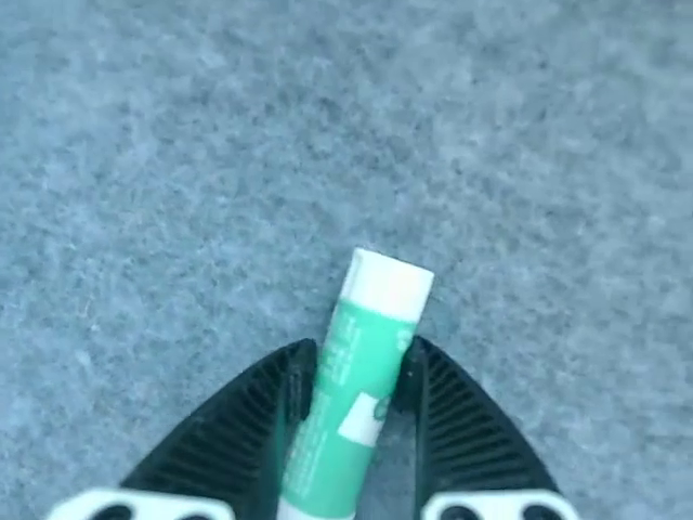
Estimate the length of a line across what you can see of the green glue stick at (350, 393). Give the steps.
Real span ~ 1.8 cm
Endpoints: (315, 382), (387, 406)
Span in the image = sqrt((387 - 315)**2 + (406 - 382)**2) = 76 px
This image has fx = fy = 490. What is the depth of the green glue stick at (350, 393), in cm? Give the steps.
Distance = focal length * real span / span in the image = 490 * 1.8 / 76 = 11.6 cm
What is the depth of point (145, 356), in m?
0.14
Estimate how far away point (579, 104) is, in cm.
11.6
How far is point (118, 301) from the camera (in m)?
0.14
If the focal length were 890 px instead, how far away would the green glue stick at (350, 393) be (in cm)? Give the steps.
Distance = focal length * real span / span in the image = 890 * 1.8 / 76 = 21.1 cm
